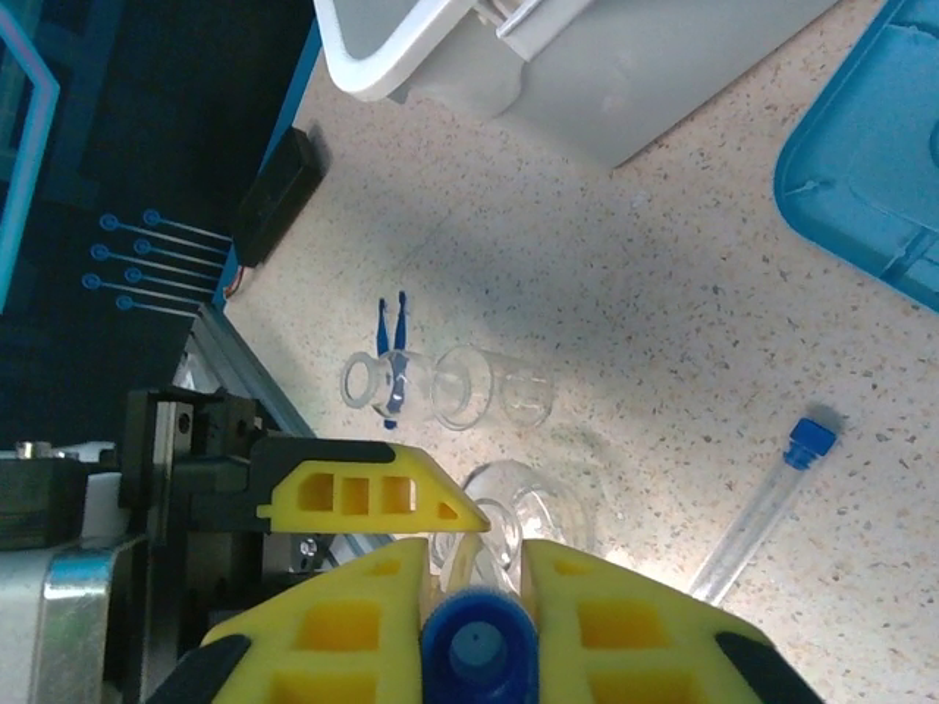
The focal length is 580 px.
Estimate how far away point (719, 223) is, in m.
0.29
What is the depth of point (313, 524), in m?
0.16
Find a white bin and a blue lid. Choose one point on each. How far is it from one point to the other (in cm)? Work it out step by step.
White bin: pixel (597, 77), depth ≈ 25.5 cm
Blue lid: pixel (477, 638), depth ≈ 6.7 cm
Gap across the image ≈ 16.8 cm
Depth gap = 25.5 - 6.7 = 18.8 cm
Total distance = sqrt(gap across the image^2 + depth gap^2) = sqrt(16.8^2 + 18.8^2) = 25.2 cm
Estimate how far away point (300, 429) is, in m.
0.52
